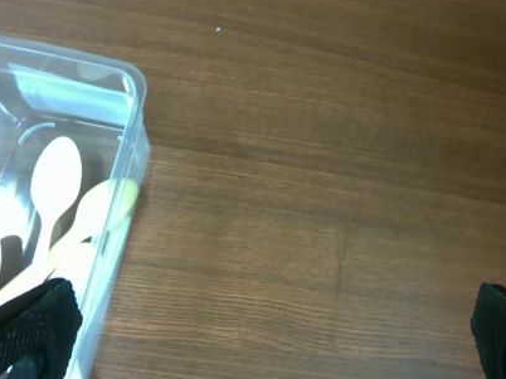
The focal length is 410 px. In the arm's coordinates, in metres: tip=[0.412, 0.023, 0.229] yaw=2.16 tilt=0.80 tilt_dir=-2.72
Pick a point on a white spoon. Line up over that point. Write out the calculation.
White spoon: pixel (58, 166)
Going straight down, the gripper lands at: (224, 304)
Offset right in the picture ≈ -0.134 m
Offset up in the picture ≈ 0.098 m
Picture right, in the arm's axes = (cos(yaw), sin(yaw)) = (cos(2.16), sin(2.16)) = (-0.556, 0.831)
Picture up, in the arm's axes = (-sin(yaw), cos(yaw)) = (-0.831, -0.556)
Move = offset right × picture right + offset up × picture up = -0.134 × (-0.556, 0.831) + 0.098 × (-0.831, -0.556) = (-0.007, -0.166) m
Target = tip + move = (0.412, 0.023) + (-0.007, -0.166) = (0.405, -0.143) m
Distance to move = √((-0.007)² + (-0.166)²) = 0.166 m
Lined up before the move (within 0.02 m)? 0.166 ≥ 0.02, so no
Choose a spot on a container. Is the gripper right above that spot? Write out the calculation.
Container: pixel (28, 91)
Going straight down, the gripper lands at: (224, 304)
Offset right in the picture ≈ -0.159 m
Offset up in the picture ≈ 0.151 m
Picture right, in the arm's axes = (cos(yaw), sin(yaw)) = (cos(2.16), sin(2.16)) = (-0.556, 0.831)
Picture up, in the arm's axes = (-sin(yaw), cos(yaw)) = (-0.831, -0.556)
Move = offset right × picture right + offset up × picture up = -0.159 × (-0.556, 0.831) + 0.151 × (-0.831, -0.556) = (-0.037, -0.216) m
Target = tip + move = (0.412, 0.023) + (-0.037, -0.216) = (0.375, -0.193) m
Distance to move = √((-0.037)² + (-0.216)²) = 0.219 m
Lined up (within 0.02 m)? 0.219 ≥ 0.02, so no
